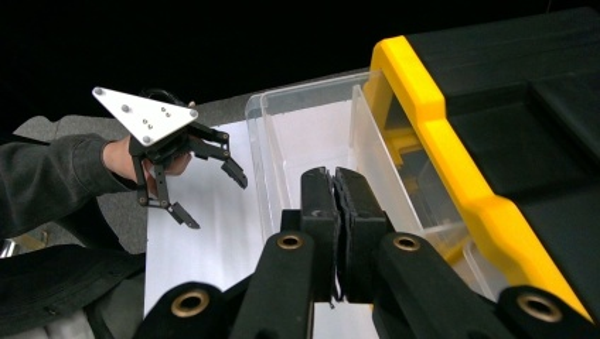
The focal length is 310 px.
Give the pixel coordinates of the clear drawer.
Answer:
(283,140)

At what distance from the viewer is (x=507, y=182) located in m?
0.149

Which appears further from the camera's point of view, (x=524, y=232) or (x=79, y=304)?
(x=79, y=304)

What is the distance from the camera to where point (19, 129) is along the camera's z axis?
1.325 meters

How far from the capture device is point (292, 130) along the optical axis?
0.251m

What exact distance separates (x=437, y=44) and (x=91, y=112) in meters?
1.343

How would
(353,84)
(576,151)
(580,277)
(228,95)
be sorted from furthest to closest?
(228,95), (353,84), (576,151), (580,277)

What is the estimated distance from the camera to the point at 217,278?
0.430 metres

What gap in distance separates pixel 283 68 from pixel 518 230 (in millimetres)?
1189

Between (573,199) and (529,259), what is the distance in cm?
3.9

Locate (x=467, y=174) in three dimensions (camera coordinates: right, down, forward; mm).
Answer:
(84, 2, 154)

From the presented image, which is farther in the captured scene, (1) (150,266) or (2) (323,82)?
(1) (150,266)

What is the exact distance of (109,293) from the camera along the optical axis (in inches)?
19.39

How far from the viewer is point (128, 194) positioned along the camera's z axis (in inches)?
47.69

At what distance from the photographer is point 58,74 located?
1.024m

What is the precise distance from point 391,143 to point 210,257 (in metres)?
0.310

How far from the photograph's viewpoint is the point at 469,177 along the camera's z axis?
153mm

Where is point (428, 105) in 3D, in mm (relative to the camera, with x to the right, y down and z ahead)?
(71, -36, 172)
